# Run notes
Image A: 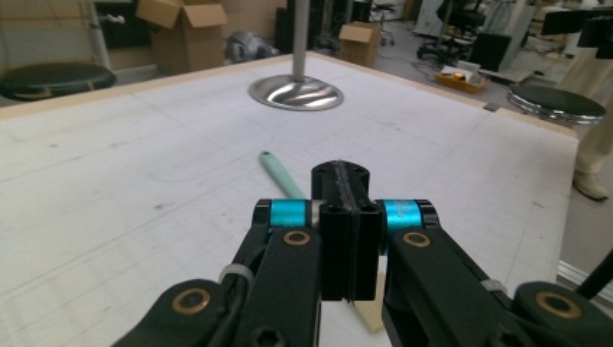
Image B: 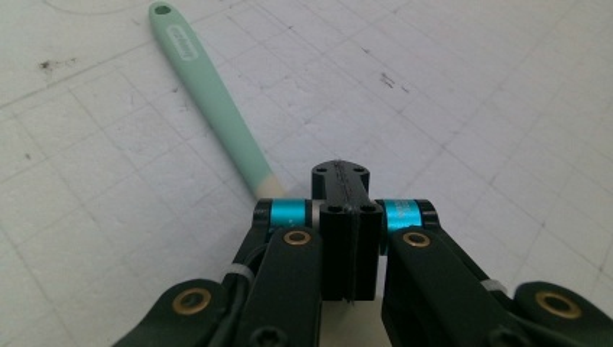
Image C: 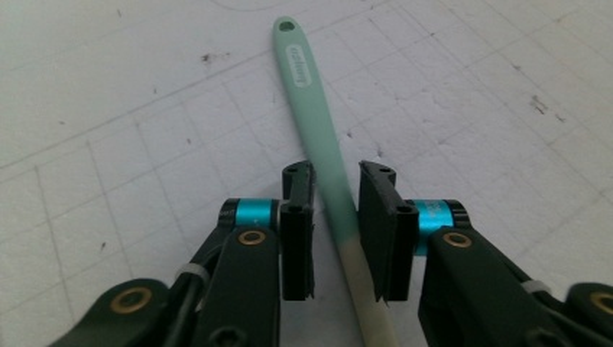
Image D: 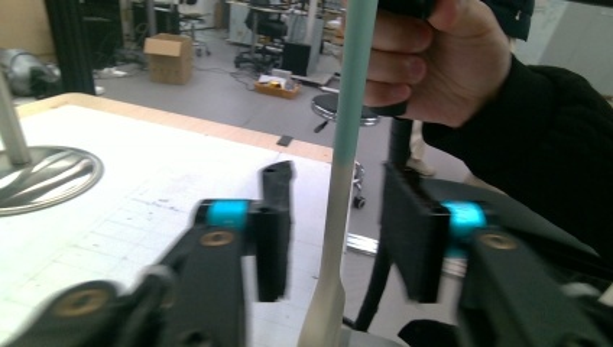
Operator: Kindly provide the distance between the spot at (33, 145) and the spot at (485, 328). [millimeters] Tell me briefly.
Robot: Somewhere around 531 mm.
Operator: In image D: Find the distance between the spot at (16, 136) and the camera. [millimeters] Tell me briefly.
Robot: 329 mm from the camera.
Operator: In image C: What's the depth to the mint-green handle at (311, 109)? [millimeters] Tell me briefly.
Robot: I'd say 130 mm.
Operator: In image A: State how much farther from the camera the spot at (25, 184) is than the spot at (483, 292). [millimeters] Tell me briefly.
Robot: Around 208 mm, I think.
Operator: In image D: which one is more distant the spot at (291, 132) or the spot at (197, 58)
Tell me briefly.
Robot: I'd go with the spot at (197, 58).
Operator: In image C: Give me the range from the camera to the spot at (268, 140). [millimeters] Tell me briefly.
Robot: Depth: 129 mm.
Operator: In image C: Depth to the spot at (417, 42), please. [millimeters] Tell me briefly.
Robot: 151 mm, roughly.
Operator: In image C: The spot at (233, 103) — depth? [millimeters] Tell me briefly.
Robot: 137 mm from the camera.
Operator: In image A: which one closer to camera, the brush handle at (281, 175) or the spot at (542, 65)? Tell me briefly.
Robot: The brush handle at (281, 175) is nearer.
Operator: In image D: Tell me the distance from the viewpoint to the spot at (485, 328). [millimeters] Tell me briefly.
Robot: 66 mm or so.
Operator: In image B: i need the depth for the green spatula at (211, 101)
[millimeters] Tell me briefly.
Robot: The green spatula at (211, 101) sits about 129 mm away.
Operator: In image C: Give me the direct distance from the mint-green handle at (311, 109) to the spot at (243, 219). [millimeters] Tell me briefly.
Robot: Approximately 65 mm.
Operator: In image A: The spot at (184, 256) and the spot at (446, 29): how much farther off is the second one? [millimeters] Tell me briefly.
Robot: It's 3391 mm deeper.
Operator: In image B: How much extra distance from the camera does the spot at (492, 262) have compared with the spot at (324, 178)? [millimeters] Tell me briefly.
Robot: Around 26 mm, I think.
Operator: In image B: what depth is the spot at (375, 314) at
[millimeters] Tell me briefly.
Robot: Roughly 96 mm.
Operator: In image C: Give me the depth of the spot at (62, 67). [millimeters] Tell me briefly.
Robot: Depth: 146 mm.
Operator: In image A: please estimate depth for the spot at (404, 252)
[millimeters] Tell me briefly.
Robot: Estimated at 65 mm.
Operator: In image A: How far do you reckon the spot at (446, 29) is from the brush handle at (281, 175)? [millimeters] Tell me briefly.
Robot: Somewhere around 4051 mm.
